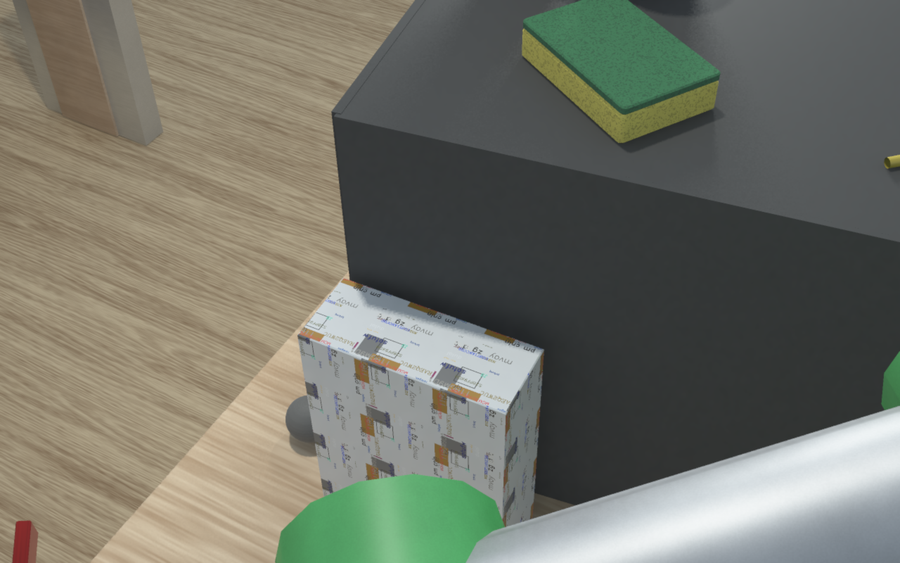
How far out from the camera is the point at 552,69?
0.718 metres

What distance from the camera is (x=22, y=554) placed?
1.447 feet

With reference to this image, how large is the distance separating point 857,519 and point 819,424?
1.102ft

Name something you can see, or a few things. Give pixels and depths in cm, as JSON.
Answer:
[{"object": "box", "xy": [420, 397], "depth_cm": 74.1}]

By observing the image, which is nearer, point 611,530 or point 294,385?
point 611,530

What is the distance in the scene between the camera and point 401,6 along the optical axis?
3015 mm

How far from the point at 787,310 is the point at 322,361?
0.309m

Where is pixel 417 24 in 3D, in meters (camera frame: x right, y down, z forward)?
(-0.023, -0.180, 0.780)

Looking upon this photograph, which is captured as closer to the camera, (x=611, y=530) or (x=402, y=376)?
(x=611, y=530)

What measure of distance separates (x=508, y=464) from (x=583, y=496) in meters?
0.152

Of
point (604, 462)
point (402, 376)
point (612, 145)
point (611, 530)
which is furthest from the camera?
point (604, 462)

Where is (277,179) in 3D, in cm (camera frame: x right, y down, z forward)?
(-38.7, -22.8, 250.3)

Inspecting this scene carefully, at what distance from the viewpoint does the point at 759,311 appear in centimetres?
68.7

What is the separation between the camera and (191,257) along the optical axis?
2.328m

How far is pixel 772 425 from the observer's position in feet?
2.468

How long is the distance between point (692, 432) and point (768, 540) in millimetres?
377

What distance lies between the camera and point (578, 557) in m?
0.424

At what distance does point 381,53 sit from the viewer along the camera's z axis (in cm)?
75.5
